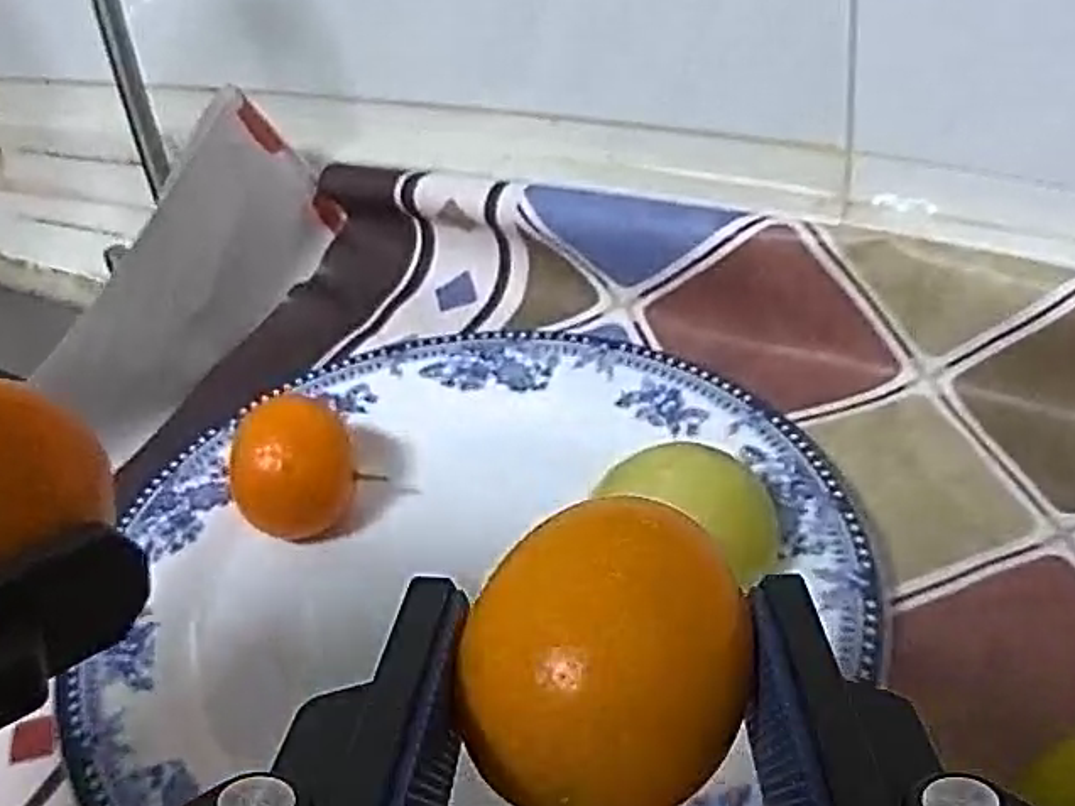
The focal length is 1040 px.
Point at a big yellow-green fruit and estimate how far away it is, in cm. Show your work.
Position in the image: (707, 485)
Edges: (632, 455), (779, 548)
Size in the image = sqrt((779 - 632)^2 + (548 - 455)^2) = 174 px
Actual size: about 4.2 cm
Depth = focal length * actual size / size in the image = 1040 * 4.2 / 174 = 25.1 cm
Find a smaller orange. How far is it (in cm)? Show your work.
Position in the image: (294, 455)
Edges: (290, 394), (290, 539)
Size in the image = 539 - 394 = 145 px
Actual size: about 4.0 cm
Depth = focal length * actual size / size in the image = 1040 * 4.0 / 145 = 28.7 cm
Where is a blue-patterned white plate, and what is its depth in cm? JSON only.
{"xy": [482, 431], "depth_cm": 31.8}
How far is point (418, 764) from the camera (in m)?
0.09
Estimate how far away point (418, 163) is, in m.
0.39
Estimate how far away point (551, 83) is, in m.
0.36
